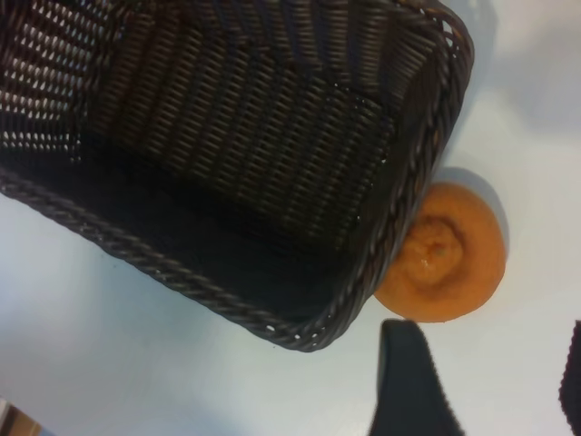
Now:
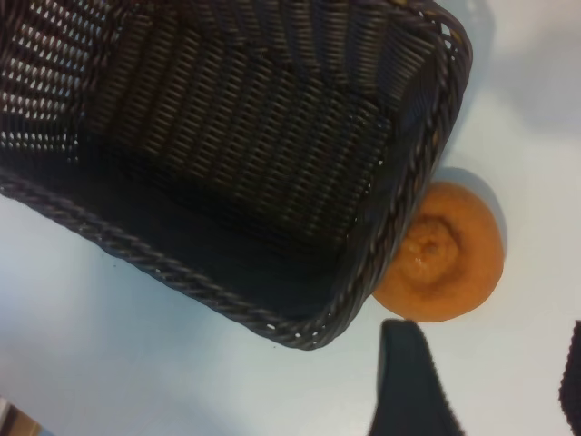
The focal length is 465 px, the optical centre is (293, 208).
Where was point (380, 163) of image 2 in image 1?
[383, 162]
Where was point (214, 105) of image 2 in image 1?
[216, 105]
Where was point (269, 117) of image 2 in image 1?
[271, 117]
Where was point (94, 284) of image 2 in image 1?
[96, 284]
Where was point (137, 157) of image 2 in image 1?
[139, 157]
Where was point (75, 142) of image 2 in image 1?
[78, 142]
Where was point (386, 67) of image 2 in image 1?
[388, 66]
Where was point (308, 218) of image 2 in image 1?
[310, 218]
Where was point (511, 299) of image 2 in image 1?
[514, 300]
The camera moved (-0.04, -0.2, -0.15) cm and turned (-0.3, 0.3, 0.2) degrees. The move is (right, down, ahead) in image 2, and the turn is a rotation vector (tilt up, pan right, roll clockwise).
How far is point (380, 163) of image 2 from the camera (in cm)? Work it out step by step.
Match in image 1: (383, 162)
Lens distortion: small
With the camera's turn undone = (383, 162) rotated by (0.3, -0.3, -0.2) degrees = (380, 159)
Parallax in y = 159 - 163 = -4 px, too small to triangulate
Depth by eye ≈ 34.6 cm
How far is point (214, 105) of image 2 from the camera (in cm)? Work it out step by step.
Match in image 1: (216, 105)
Lens distortion: small
With the camera's turn undone = (216, 105) rotated by (0.3, -0.3, -0.2) degrees = (213, 103)
Parallax in y = 103 - 105 = -2 px, too small to triangulate
Depth by eye ≈ 37.3 cm
